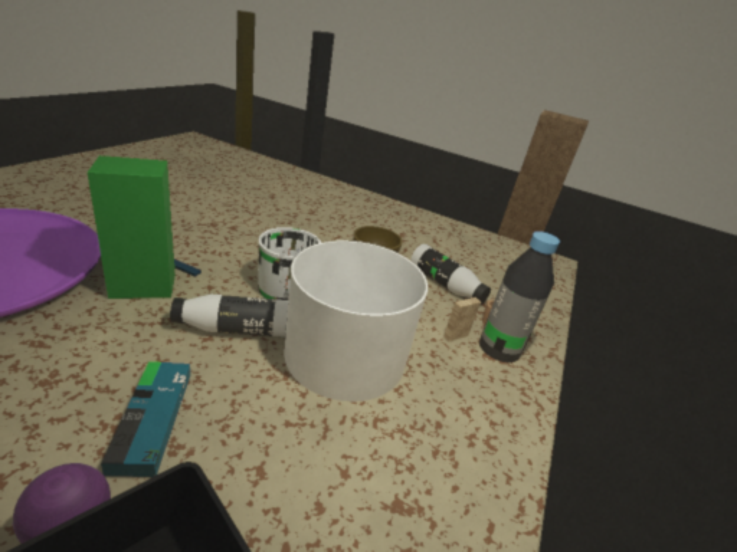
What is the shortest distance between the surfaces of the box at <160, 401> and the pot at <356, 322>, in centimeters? 10 cm.
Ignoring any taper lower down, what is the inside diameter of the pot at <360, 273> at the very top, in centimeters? 14 cm.
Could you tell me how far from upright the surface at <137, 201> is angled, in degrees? 0°.
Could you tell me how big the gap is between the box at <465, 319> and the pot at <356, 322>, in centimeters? 7 cm.
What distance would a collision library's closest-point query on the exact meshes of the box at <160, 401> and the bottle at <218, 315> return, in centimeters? 6 cm.
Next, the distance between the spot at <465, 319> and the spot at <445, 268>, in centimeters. 13 cm.
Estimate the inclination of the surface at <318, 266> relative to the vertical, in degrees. 0°.
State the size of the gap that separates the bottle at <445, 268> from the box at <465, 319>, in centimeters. 6 cm.
